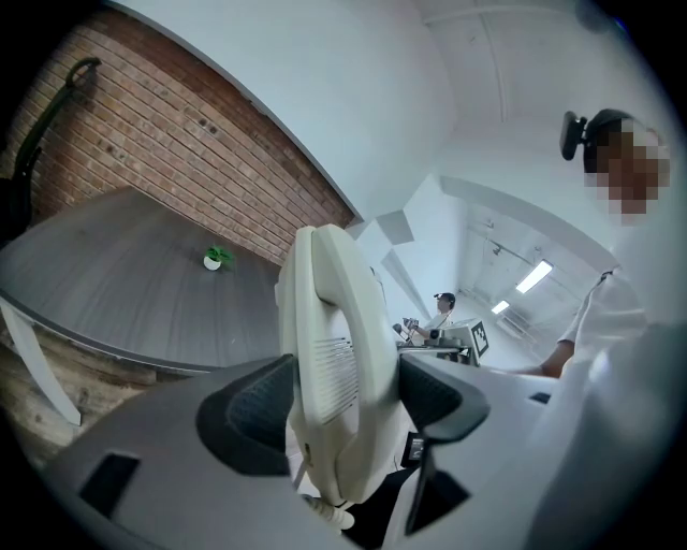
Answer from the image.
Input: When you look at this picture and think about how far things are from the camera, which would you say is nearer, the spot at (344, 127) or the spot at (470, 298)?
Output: Comparing how far the spot at (344, 127) and the spot at (470, 298) are from the camera, the nearer is the spot at (344, 127).
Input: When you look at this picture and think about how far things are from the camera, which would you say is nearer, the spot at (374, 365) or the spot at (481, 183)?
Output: Comparing how far the spot at (374, 365) and the spot at (481, 183) are from the camera, the nearer is the spot at (374, 365).
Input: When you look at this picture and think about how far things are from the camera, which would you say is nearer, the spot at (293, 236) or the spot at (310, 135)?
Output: Comparing how far the spot at (293, 236) and the spot at (310, 135) are from the camera, the nearer is the spot at (310, 135).
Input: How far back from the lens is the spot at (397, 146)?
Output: The spot at (397, 146) sits 959 millimeters from the camera.
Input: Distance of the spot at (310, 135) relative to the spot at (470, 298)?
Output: From the spot at (470, 298) to the spot at (310, 135) it is 5924 millimeters.
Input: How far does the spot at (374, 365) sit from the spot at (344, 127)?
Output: Straight-line distance, the spot at (344, 127) to the spot at (374, 365): 1093 millimeters.
